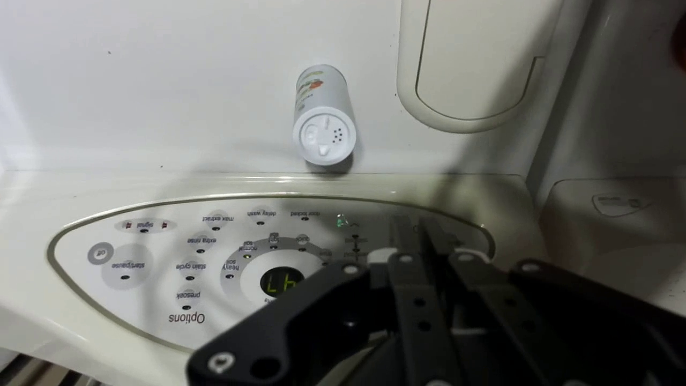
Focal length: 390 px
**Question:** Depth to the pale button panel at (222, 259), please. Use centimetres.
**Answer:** 31.2

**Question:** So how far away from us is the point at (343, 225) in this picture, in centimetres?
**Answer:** 33.7

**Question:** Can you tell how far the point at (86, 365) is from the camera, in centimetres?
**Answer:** 28.3

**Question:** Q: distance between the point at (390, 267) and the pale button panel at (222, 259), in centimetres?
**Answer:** 22.0

